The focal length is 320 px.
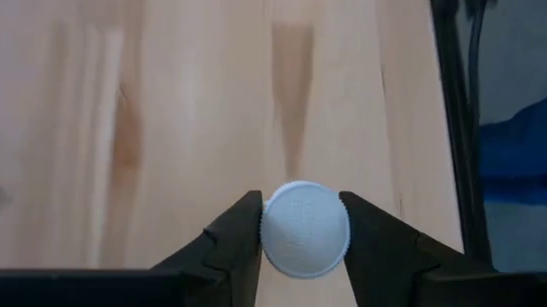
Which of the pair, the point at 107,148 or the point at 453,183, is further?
the point at 453,183

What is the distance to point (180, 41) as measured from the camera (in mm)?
203

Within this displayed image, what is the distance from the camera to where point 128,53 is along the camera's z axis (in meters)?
0.194

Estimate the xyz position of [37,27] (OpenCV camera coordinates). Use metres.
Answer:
(-0.136, -0.073, 0.185)

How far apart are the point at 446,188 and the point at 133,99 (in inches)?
8.47

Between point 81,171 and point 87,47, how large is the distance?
0.243 feet

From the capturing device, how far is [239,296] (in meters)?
0.066

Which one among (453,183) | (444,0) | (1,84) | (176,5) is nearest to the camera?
(1,84)

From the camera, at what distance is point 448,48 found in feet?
0.830

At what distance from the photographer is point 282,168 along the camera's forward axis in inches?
7.90

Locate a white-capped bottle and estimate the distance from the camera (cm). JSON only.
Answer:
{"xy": [302, 230], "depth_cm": 8.9}

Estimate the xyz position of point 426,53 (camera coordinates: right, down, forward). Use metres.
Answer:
(0.119, -0.078, 0.248)

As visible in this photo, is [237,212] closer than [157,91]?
Yes

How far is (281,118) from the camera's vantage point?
0.208 m

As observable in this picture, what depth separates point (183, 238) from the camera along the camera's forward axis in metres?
0.178

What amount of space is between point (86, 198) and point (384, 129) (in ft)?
0.620

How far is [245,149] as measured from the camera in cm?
19.8

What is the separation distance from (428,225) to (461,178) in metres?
0.045
